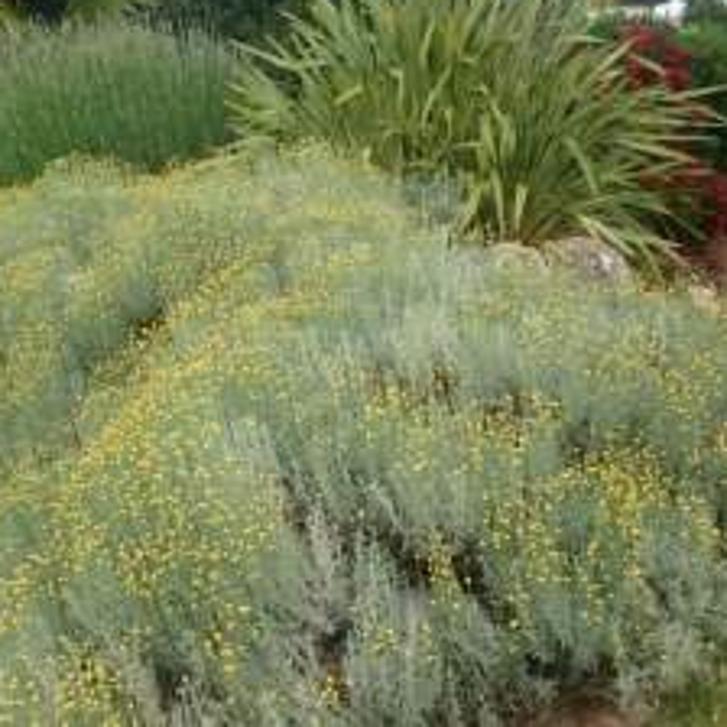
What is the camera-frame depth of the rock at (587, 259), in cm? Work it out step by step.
Edge pixels: (542, 245), (633, 275)
True size across the line of sight ~ 37.5 cm
Size in the image = sqrt((633 - 542)**2 + (275 - 245)**2) = 96 px
Focal length ~ 1340 px
Depth = focal length * true size / size in the image = 1340 * 37.5 / 96 = 523.4 cm
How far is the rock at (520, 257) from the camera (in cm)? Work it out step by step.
Edge pixels: (489, 252), (543, 258)
True size across the line of sight ~ 17.6 cm
Size in the image = sqrt((543 - 489)**2 + (258 - 252)**2) = 54 px
Depth = focal length * true size / size in the image = 1340 * 17.6 / 54 = 436.7 cm
